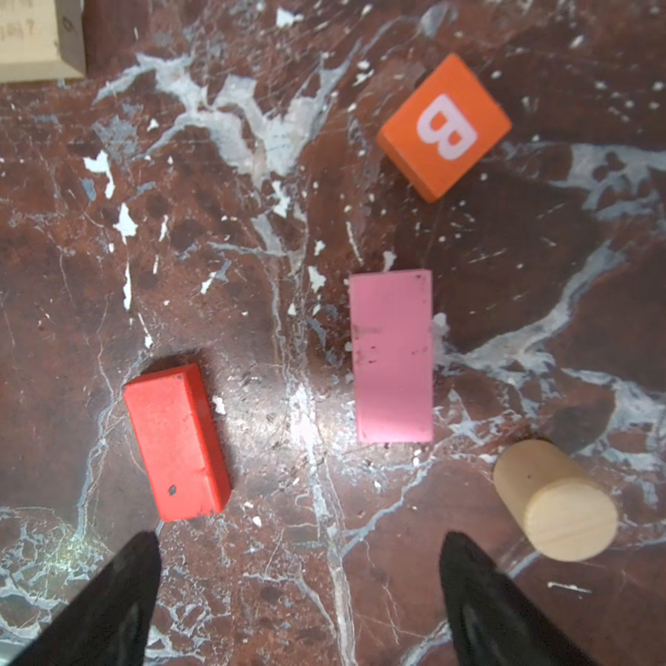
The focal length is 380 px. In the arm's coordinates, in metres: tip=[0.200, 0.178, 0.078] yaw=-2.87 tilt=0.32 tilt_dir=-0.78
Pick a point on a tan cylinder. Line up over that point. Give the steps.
Tan cylinder: at (562, 509)
Going straight down, the gripper lands at: (318, 426)
Error right in the image ~ 0.084 m
Error up in the image ~ -0.010 m
Image right, in the arm's axes = (cos(yaw), sin(yaw)) = (cos(-2.87), sin(-2.87)) = (-0.963, -0.268)
Image up, in the arm's axes = (-sin(yaw), cos(yaw)) = (0.268, -0.963)
Move = error right * image right + error up * image up = 0.084 * (-0.963, -0.268) + (-0.010) * (0.268, -0.963) = (-0.084, -0.013) m
Target = tip + move = (0.200, 0.178) + (-0.084, -0.013) = (0.116, 0.165) m
Length of the move = sqrt((-0.084)**2 + (-0.013)**2) = 0.085 m
Lined up before moving (within 0.02 m)? 0.085 >= 0.02, so no
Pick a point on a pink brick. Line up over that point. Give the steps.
Pink brick: at (388, 297)
Going straight down, the gripper lands at: (318, 426)
Error right in the image ~ 0.026 m
Error up in the image ~ 0.055 m
Image right, in the arm's axes = (cos(yaw), sin(yaw)) = (cos(-2.87), sin(-2.87)) = (-0.963, -0.268)
Image up, in the arm's axes = (-sin(yaw), cos(yaw)) = (0.268, -0.963)
Move = error right * image right + error up * image up = 0.026 * (-0.963, -0.268) + 0.055 * (0.268, -0.963) = (-0.010, -0.060) m
Target = tip + move = (0.200, 0.178) + (-0.010, -0.060) = (0.190, 0.118) m
Length of the move = sqrt((-0.010)**2 + (-0.060)**2) = 0.061 m
Lined up before moving (within 0.02 m)? 0.061 >= 0.02, so no
